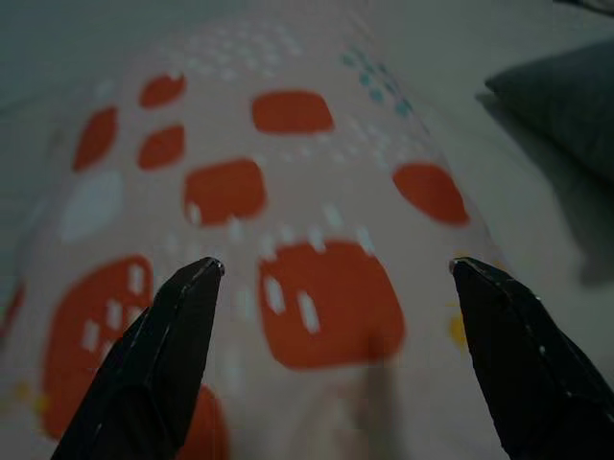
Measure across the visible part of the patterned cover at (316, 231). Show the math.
Physical size ≈ 30.4 cm
Endpoints: (37, 231), (486, 231)
Apparent size = 486 - 37 = 449 px
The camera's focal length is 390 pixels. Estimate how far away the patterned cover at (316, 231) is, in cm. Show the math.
Distance from the camera = focal length · physical size / apparent size = 390 · 30.4 / 449 = 26.4 cm
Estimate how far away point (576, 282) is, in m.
0.319
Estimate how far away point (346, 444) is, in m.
0.158
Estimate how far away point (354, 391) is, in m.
0.166
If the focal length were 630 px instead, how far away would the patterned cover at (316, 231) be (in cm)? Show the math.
Distance from the camera = focal length · physical size / apparent size = 630 · 30.4 / 449 = 42.7 cm
